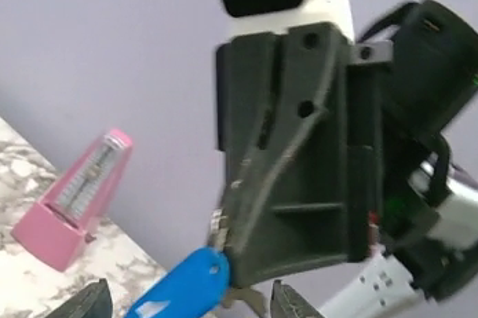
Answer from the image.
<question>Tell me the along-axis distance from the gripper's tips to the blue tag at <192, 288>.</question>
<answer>10 mm</answer>
